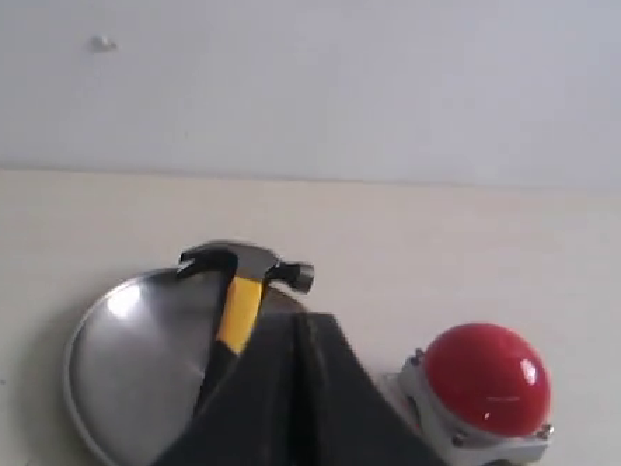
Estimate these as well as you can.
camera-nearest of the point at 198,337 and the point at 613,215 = the point at 198,337
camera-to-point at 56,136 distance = 60.1 cm
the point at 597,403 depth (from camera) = 58.7 cm
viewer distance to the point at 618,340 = 66.8 cm
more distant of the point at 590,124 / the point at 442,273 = the point at 590,124
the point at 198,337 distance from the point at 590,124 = 57.0 cm
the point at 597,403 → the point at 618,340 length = 10.5 cm
